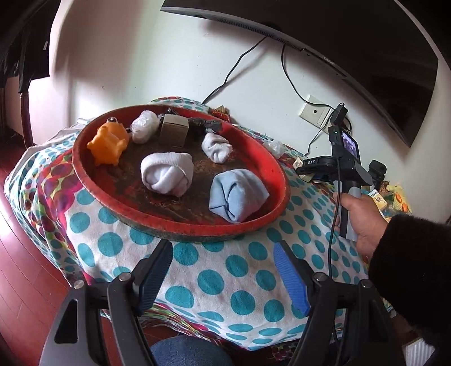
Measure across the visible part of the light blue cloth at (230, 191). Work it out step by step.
Real size ≈ 6.3 cm
Opposite edges: (213, 179), (257, 210)
Size in the image = √((257 - 213)² + (210 - 179)²) = 54 px
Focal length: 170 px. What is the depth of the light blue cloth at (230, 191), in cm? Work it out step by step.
Depth = focal length · real size / size in the image = 170 · 6.3 / 54 = 19.8 cm
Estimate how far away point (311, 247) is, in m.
0.221
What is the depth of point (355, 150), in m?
0.267
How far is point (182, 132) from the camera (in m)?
0.268
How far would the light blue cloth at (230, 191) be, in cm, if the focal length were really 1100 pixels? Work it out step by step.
Depth = focal length · real size / size in the image = 1100 · 6.3 / 54 = 128.3 cm
